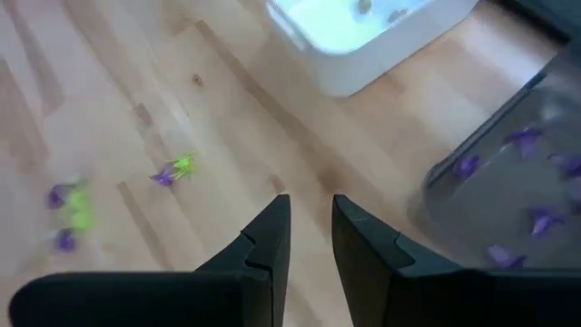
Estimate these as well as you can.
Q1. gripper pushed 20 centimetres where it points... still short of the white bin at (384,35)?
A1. No

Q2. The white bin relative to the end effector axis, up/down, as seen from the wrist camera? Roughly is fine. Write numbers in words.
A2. Up: seven centimetres

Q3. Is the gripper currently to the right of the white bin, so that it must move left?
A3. No

